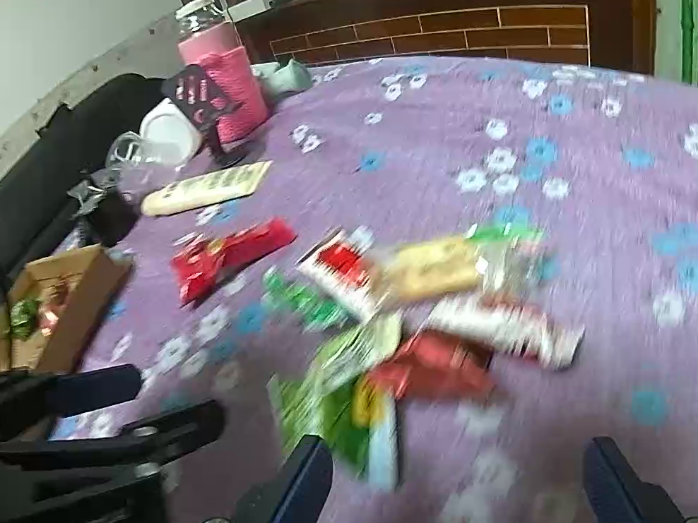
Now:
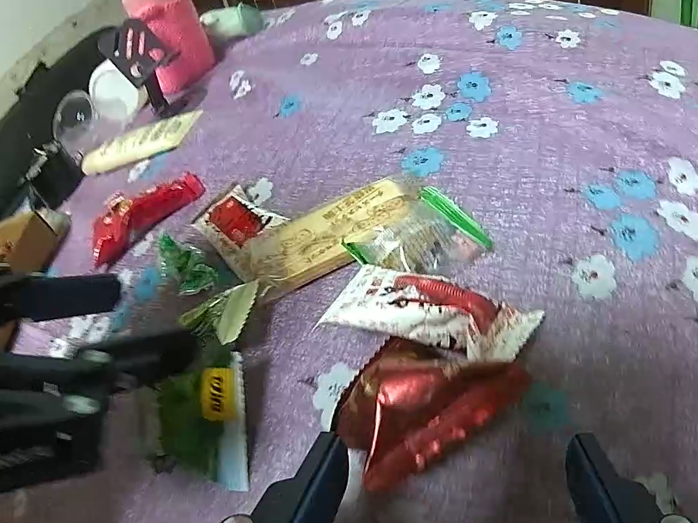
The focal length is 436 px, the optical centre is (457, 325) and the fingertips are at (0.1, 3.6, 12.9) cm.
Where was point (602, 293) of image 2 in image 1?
[676, 320]
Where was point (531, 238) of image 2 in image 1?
[616, 281]
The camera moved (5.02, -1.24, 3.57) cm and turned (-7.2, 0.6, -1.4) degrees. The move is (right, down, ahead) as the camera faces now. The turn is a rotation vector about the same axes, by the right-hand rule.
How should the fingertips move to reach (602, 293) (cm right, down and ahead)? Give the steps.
In image 1: (676, 320)
Lens distortion: too large to triangulate
Depth ≈ 15.8 cm
Right of the camera ≈ 5.5 cm
Down from the camera ≈ -1.2 cm
From the fingertips = (right, down, depth) - fingertips = (5.5, -1.2, 15.8) - (0.1, 3.6, 12.9) = (5.4, -4.8, 2.9) cm
Is that point where the fingertips would close? no
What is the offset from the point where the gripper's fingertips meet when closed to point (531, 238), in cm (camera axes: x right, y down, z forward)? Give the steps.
In image 1: (616, 281)
Lens distortion: too large to triangulate
Depth ≈ 17.7 cm
Right of the camera = (x - centre x) * depth / focal length = (531 - 457) * 17.7 / 436 = 3.0 cm
Down from the camera = (y - centre y) * depth / focal length = (238 - 325) * 17.7 / 436 = -3.5 cm
From the fingertips = (right, down, depth) - fingertips = (3.0, -3.5, 17.7) - (0.1, 3.6, 12.9) = (2.9, -7.1, 4.8) cm
Is that point where the fingertips would close? no
